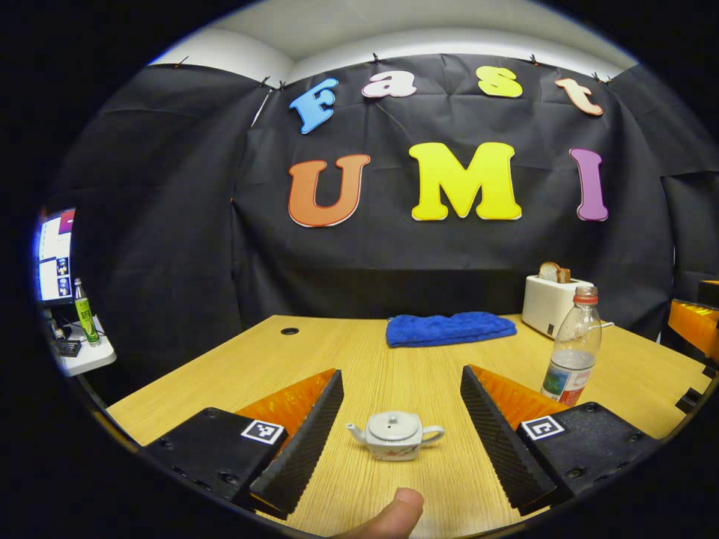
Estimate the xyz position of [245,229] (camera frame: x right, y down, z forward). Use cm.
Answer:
(-44.6, -17.2, 84.2)

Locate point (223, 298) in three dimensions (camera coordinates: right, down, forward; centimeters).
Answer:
(-51.4, 11.7, 78.9)

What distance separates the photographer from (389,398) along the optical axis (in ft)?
1.07

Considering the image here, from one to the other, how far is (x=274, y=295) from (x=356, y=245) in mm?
369

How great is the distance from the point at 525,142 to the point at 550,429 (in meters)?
0.87

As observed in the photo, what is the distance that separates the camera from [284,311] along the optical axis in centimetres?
83.1

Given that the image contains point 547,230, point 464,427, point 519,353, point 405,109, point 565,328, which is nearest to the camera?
point 565,328

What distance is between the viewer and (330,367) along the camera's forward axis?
0.44m

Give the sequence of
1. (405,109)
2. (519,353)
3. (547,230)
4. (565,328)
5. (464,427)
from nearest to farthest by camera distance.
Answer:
1. (565,328)
2. (464,427)
3. (519,353)
4. (547,230)
5. (405,109)

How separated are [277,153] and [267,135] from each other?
0.15m

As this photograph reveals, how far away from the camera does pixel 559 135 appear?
47.6 centimetres

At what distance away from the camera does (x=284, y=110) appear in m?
0.84

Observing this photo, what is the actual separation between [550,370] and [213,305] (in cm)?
94.6

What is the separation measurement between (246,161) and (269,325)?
0.74 metres

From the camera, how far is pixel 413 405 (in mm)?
300

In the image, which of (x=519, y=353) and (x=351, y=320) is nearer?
(x=519, y=353)

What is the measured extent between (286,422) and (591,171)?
96.3cm

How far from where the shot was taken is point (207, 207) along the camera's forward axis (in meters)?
0.73

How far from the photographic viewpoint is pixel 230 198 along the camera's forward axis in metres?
0.81

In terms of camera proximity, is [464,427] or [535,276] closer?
[464,427]

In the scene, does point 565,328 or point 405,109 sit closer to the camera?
point 565,328

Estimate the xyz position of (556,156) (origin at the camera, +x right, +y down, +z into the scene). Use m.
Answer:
(0.621, -0.439, 0.499)

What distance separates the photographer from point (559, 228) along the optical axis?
53.3 cm
